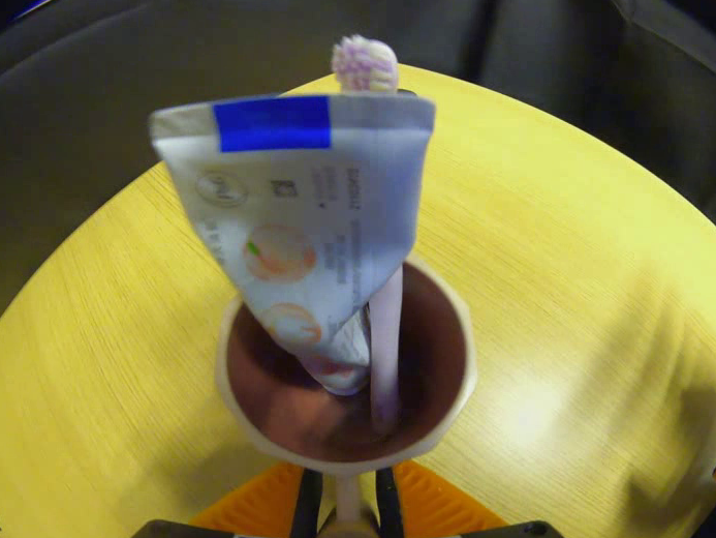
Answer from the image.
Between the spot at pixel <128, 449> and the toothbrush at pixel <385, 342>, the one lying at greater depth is the spot at pixel <128, 449>.
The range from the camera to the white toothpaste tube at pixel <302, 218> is 58 millimeters.
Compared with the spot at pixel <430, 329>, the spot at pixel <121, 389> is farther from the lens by 76 millimeters.
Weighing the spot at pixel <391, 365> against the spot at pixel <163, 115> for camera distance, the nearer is the spot at pixel <163, 115>.
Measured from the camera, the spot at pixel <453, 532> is 62 millimeters away.
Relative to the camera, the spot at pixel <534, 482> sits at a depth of 146 millimeters.
